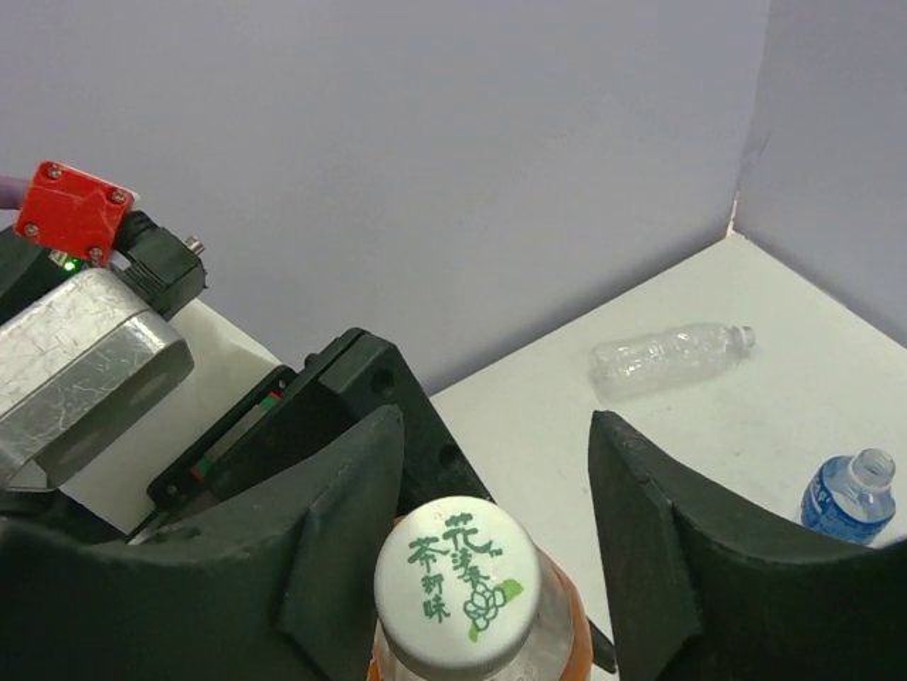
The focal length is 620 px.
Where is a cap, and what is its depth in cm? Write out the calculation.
Location: (458, 582)
Edges: (374, 588), (540, 588)
Size in the image = 540 - 374 = 166 px
True size ~ 2.8 cm
Depth = focal length * true size / size in the image = 620 * 2.8 / 166 = 10.5 cm
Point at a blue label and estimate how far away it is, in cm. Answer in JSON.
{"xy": [825, 517], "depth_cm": 51.0}
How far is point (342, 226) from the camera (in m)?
0.598
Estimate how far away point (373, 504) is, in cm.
11.1
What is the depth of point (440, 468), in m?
0.188
